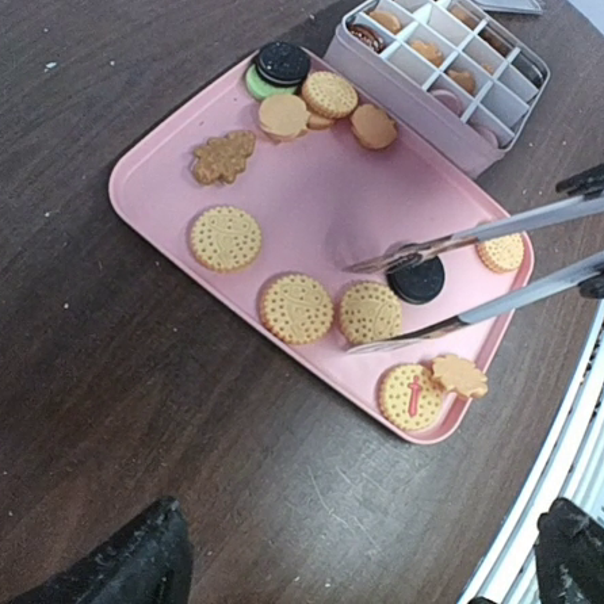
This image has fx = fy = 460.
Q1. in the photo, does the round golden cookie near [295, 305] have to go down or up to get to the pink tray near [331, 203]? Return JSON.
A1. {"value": "up"}

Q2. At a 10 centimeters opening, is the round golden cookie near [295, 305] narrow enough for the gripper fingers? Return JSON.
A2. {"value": true}

